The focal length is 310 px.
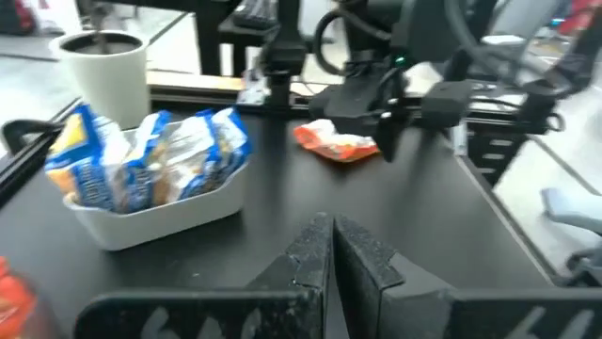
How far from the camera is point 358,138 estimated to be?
21.16 inches

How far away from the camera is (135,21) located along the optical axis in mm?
3533

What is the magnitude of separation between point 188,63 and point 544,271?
298.9 centimetres

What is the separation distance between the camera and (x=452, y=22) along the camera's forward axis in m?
0.241

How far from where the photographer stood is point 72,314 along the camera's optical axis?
29.5 centimetres

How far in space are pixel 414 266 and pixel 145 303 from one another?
0.054 meters

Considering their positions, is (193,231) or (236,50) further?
(236,50)

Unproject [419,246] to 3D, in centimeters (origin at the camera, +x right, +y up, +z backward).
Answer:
(15.7, -10.0, -41.0)

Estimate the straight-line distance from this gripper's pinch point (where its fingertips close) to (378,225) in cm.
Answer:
34.0

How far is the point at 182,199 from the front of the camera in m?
0.355

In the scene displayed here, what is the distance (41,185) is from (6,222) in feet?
0.219

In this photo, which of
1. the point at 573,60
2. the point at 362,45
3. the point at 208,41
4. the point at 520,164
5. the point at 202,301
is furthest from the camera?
the point at 520,164

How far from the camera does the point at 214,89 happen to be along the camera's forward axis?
0.675 meters

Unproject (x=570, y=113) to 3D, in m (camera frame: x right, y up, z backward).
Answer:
(2.485, 0.547, -2.807)

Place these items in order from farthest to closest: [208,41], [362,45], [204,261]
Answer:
[208,41] → [204,261] → [362,45]

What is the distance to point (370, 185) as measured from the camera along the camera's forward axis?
19.53 inches

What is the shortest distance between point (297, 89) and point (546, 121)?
57.1 centimetres

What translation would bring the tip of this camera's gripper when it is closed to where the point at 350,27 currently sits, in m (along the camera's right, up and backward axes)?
(0.037, 0.165, -0.197)

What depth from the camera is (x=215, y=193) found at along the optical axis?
36.9cm

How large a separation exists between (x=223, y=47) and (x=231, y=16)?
9.5cm

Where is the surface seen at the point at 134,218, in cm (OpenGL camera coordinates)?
(-18.5, -5.1, -33.2)

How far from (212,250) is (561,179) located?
94.74 inches

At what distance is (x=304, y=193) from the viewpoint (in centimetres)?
46.5

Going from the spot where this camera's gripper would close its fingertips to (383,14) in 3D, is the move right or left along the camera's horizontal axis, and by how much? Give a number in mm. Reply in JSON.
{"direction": "right", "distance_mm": 59}

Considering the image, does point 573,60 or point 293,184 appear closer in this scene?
point 293,184

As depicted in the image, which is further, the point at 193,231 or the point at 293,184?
the point at 293,184

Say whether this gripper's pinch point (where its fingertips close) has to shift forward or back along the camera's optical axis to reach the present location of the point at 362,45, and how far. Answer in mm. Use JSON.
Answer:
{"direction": "forward", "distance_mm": 200}
